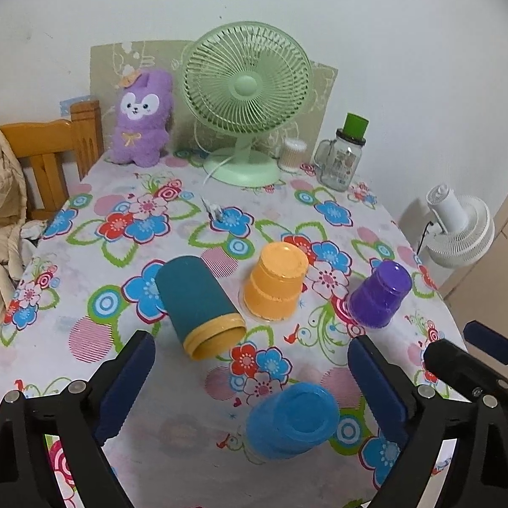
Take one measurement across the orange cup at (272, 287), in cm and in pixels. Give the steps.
Physical size ≈ 9.3 cm
Edge pixels: (262, 318), (287, 242)
Size in the image = sqrt((287 - 262)^2 + (318 - 242)^2) = 80 px
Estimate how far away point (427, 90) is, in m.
0.506
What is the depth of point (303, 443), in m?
0.148
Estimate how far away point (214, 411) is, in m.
0.225
